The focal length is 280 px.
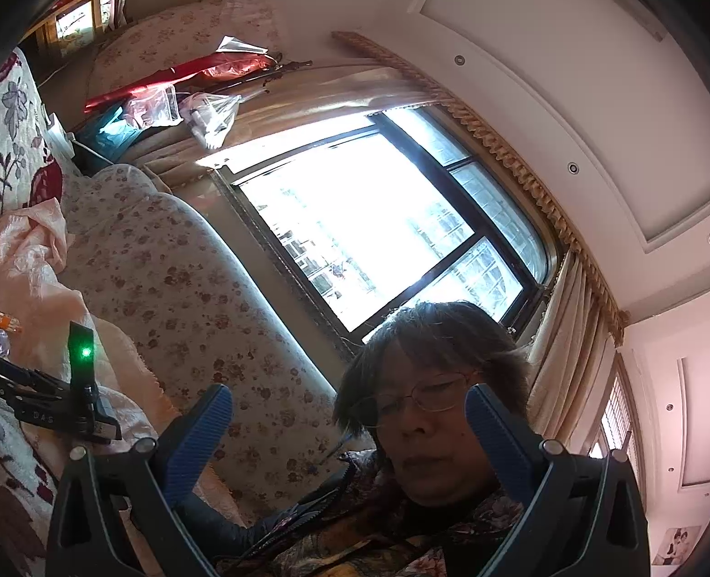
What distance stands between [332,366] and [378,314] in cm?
30.7

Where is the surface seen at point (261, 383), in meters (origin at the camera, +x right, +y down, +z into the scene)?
(-0.202, 0.204, 0.556)

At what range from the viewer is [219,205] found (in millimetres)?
1058

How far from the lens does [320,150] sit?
1.38m

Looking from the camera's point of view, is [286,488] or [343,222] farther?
[343,222]

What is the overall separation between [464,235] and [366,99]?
95.2cm

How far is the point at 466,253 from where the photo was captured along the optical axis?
1.44 metres

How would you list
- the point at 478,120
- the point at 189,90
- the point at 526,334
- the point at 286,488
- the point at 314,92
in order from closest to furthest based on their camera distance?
the point at 286,488 < the point at 189,90 < the point at 314,92 < the point at 526,334 < the point at 478,120

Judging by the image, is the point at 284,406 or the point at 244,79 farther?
the point at 244,79

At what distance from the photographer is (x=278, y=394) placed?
56.3 centimetres

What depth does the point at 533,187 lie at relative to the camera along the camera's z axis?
1431 millimetres

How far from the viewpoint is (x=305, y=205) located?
1.31 metres

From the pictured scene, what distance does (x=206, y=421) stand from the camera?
79mm

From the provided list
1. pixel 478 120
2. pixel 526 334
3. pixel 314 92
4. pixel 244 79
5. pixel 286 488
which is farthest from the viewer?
pixel 478 120

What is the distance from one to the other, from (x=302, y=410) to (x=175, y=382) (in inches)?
11.16

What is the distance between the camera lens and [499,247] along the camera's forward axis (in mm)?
1483

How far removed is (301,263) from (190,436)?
46.77 inches

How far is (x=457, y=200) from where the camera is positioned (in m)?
1.51

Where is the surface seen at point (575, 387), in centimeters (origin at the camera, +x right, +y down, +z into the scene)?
(124.7, 53.1, 113.4)

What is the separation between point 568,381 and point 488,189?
125.4cm

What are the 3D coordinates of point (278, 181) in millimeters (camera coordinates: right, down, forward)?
(-378, -546, 1301)

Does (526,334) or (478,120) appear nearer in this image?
(526,334)

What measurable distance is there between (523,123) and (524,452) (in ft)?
6.49
